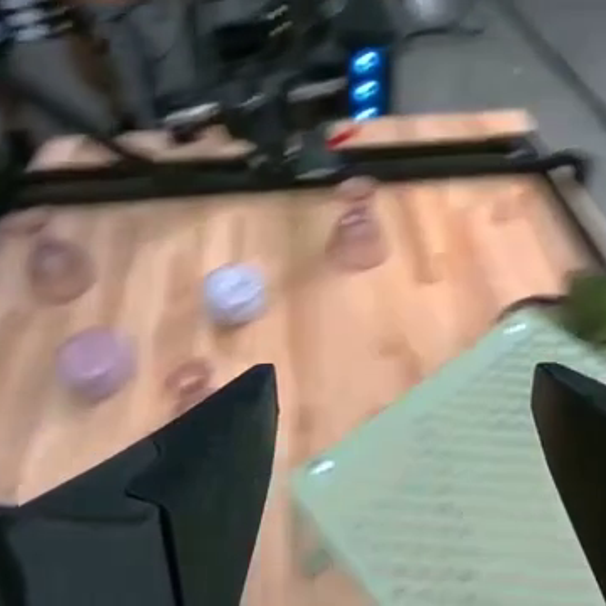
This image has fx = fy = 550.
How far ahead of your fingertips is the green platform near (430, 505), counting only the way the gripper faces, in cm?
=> 14.7 centimeters
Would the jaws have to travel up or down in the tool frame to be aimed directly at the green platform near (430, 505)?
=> down
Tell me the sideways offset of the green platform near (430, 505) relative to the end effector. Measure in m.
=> 0.024 meters right
